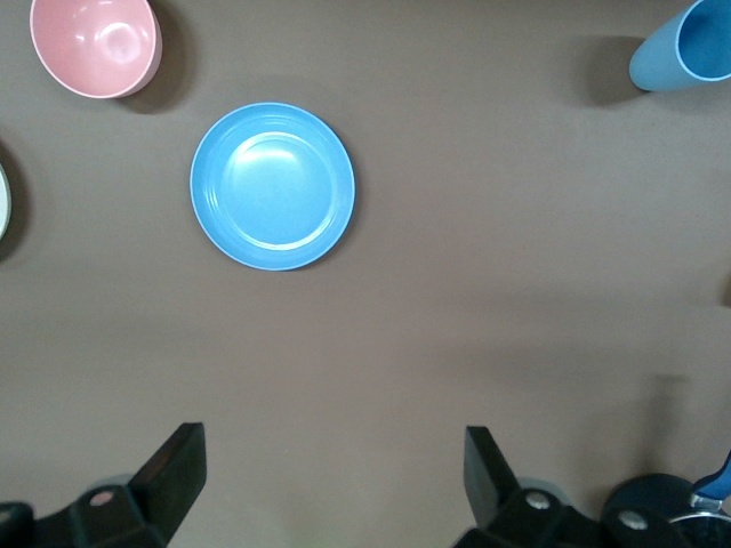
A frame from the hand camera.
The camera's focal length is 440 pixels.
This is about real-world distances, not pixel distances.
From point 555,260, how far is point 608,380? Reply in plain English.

It's about 18.2 centimeters.

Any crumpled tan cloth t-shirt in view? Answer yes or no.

no

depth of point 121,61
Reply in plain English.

I'd say 51.4 centimeters.

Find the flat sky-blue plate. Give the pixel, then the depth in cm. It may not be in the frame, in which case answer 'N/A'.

272,187, 54.6 centimeters

